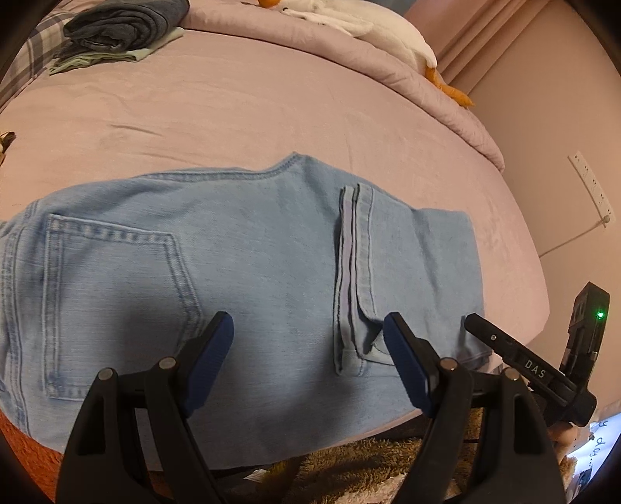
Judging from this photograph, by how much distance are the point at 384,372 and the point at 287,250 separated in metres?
0.113

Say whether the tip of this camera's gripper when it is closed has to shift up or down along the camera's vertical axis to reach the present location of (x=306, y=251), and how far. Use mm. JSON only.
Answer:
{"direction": "up", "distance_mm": 37}

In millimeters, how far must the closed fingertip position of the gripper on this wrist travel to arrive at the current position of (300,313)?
19

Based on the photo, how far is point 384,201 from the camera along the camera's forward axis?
8.07 inches

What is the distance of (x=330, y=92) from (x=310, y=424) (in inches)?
16.83

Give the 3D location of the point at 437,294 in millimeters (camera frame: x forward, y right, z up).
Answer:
(200, 119, -38)

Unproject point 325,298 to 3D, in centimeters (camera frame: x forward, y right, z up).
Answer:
(16.0, 0.9, -3.0)

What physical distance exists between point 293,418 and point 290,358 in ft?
0.125

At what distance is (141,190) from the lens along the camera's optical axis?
0.376ft

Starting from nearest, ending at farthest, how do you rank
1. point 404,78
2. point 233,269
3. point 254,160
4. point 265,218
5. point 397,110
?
point 233,269
point 265,218
point 254,160
point 397,110
point 404,78

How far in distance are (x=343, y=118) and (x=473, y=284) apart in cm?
27.8

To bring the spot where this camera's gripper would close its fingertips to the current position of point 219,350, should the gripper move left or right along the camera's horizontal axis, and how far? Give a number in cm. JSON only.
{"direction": "left", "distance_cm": 3.9}

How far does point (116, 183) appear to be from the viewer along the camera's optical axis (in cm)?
10.1

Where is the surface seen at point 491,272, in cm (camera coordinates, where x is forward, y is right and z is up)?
(30.0, 28.6, -2.9)

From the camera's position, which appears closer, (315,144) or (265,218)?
(265,218)

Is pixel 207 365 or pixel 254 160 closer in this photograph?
pixel 207 365

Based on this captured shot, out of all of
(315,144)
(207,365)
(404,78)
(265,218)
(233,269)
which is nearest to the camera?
(207,365)

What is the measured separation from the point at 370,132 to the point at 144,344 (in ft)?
1.172

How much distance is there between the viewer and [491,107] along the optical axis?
1.006 m

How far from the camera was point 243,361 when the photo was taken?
0.394 ft

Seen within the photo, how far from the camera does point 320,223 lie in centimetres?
18.6

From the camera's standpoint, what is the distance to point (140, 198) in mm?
114

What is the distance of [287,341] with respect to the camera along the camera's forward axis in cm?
13.6

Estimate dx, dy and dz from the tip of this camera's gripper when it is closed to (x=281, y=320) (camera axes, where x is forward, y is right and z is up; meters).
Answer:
(0.010, -0.018, -0.006)

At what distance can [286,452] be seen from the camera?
0.100 metres

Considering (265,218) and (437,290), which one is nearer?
(265,218)

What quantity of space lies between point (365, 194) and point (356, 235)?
4.1cm
